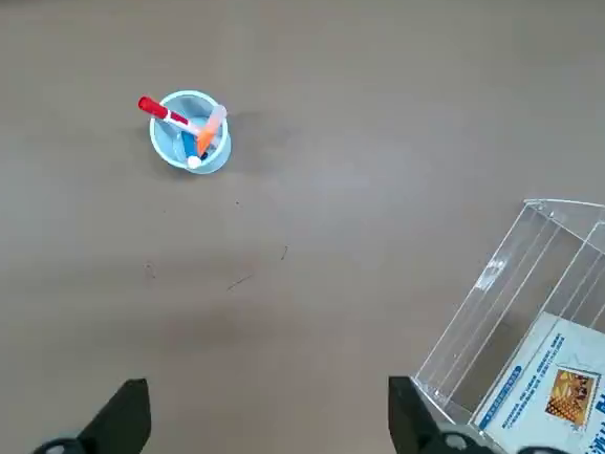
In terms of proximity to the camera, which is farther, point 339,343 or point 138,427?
point 339,343

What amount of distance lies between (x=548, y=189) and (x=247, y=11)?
0.503 metres

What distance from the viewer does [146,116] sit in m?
0.564

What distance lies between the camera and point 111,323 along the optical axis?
56.7 cm

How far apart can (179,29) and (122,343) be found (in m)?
0.449

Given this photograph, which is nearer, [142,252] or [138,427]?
[138,427]

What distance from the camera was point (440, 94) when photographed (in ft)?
1.927

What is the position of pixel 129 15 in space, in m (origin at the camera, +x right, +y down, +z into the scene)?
(-0.239, -0.292, 0.559)

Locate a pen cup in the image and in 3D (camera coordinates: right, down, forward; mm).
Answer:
(190, 130), at (-137, -118, 496)

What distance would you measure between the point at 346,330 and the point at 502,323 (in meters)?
0.232

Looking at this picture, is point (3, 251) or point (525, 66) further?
point (525, 66)

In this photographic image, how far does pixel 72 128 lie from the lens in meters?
0.558

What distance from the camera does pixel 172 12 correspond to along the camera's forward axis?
562 mm

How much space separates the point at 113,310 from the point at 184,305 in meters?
0.100

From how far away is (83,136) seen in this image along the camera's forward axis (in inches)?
22.03

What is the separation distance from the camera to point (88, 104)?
559 millimetres

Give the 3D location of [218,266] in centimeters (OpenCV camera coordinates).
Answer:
(-12.0, 5.7, 57.5)

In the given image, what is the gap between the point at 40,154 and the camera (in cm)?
55.6
